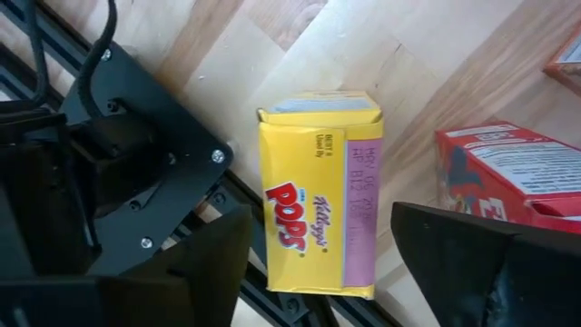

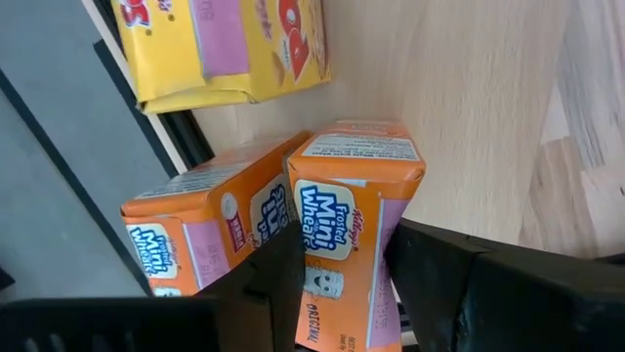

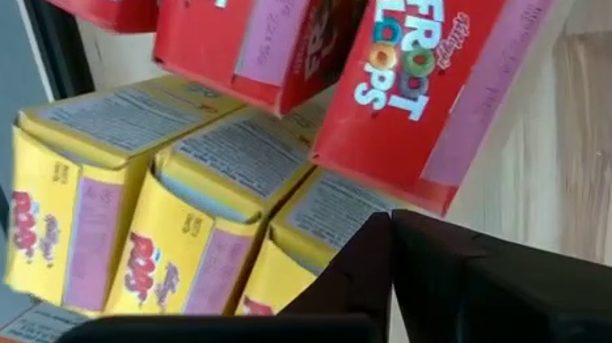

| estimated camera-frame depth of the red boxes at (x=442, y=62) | 4 inches |
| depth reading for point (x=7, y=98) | 54 inches |
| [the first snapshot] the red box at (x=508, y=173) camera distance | 5 inches |
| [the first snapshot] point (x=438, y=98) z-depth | 8 inches |
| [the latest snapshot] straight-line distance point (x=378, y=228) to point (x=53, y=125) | 4 inches |
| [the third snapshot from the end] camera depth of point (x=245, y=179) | 9 inches |
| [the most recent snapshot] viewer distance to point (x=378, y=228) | 4 inches |
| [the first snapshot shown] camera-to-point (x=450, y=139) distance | 7 inches |
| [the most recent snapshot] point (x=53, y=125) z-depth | 6 inches |
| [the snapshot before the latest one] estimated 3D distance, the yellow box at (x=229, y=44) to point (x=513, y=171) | 7 inches |
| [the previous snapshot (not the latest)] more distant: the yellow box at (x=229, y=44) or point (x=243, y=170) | point (x=243, y=170) |
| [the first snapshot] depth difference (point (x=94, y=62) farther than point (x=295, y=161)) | 4 inches |
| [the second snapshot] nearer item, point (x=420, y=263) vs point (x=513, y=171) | point (x=420, y=263) |
